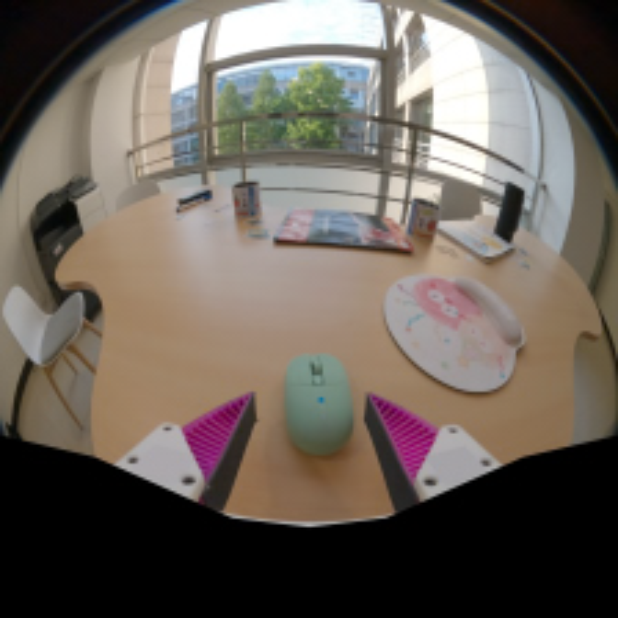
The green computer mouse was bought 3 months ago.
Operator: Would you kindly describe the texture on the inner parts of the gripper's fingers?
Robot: Magenta parallel ridges
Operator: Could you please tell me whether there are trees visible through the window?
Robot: Yes, there are.
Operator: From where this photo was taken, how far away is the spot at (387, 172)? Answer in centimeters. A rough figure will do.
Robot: 157
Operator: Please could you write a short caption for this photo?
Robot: Gripper approaching a mouse on a desk
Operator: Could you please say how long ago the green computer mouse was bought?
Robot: 3 months ago
